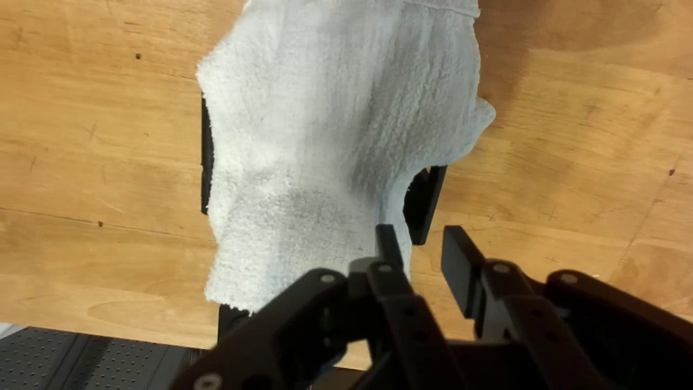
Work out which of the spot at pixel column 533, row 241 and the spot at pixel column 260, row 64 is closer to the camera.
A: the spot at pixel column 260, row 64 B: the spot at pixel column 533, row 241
A: the spot at pixel column 260, row 64
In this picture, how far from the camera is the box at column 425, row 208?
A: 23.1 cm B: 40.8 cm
A: 23.1 cm
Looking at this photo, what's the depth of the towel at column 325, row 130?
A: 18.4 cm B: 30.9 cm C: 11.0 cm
A: 18.4 cm
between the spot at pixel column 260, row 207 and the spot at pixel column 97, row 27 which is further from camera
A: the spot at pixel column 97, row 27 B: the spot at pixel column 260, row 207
A: the spot at pixel column 97, row 27
